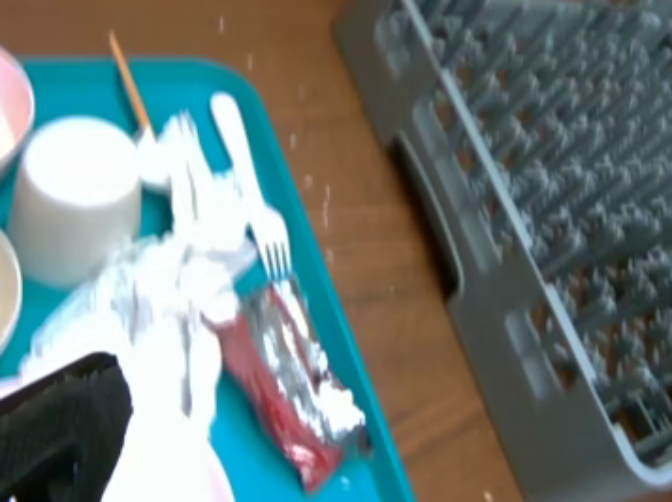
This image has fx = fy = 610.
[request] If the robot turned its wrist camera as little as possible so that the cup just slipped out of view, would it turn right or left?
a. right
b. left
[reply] a.
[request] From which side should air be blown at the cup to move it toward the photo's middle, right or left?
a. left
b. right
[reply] a.
